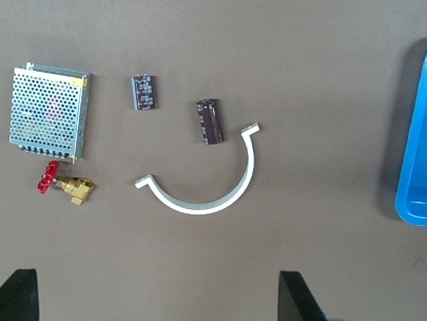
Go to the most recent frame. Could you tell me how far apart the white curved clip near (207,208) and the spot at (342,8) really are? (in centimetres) 33.9 centimetres
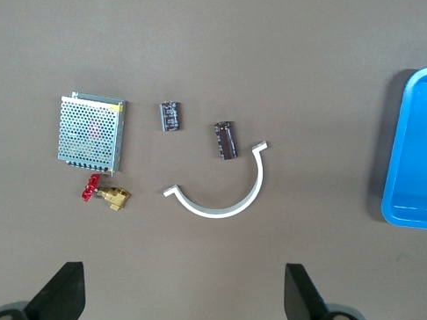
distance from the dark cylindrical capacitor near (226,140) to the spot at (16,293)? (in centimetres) 53.3 centimetres
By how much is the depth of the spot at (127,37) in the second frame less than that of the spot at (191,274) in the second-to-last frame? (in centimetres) 9.6 centimetres
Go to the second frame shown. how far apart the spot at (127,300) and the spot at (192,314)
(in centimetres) 13.3 centimetres
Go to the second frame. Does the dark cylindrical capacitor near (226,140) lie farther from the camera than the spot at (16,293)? no
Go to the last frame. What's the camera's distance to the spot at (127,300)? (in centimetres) 67.6 centimetres
